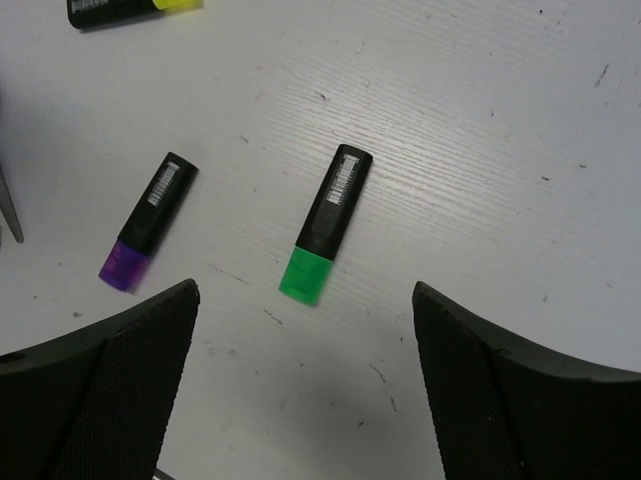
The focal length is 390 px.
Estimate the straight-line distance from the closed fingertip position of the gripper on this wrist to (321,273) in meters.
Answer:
0.103

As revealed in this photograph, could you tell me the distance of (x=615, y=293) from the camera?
0.231 meters

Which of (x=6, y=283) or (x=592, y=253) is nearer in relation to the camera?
(x=592, y=253)

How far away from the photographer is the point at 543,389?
0.063m

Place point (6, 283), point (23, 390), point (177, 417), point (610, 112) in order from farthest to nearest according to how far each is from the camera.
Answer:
point (6, 283)
point (177, 417)
point (610, 112)
point (23, 390)

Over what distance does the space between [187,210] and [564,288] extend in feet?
0.834

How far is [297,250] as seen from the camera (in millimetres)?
253

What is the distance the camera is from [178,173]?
0.895ft

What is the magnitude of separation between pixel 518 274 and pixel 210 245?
0.205 m

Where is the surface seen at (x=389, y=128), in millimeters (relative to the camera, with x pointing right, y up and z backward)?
(45, 77, -257)

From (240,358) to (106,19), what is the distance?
27.0cm

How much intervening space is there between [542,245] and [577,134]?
0.070 metres

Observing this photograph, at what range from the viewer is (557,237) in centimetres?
23.7

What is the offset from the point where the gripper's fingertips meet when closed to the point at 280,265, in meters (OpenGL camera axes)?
(-0.021, 0.003, -0.121)

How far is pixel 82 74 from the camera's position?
11.87 inches

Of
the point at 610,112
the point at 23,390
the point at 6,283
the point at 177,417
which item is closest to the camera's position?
the point at 23,390

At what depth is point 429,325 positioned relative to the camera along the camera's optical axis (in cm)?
12.7

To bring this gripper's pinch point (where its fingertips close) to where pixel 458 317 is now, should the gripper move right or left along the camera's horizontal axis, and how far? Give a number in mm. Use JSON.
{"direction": "right", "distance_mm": 44}

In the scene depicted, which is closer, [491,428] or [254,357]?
[491,428]

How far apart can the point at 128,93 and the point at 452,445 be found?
1.020 feet

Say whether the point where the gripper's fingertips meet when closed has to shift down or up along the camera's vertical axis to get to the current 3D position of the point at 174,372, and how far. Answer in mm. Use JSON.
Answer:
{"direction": "down", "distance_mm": 25}

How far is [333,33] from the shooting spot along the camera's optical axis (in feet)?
0.866

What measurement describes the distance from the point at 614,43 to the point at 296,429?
315mm

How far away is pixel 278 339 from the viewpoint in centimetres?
27.0

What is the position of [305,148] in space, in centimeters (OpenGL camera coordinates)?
(-1.0, 6.6, -26.7)

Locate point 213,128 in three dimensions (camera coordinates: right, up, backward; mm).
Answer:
(-77, 84, -280)
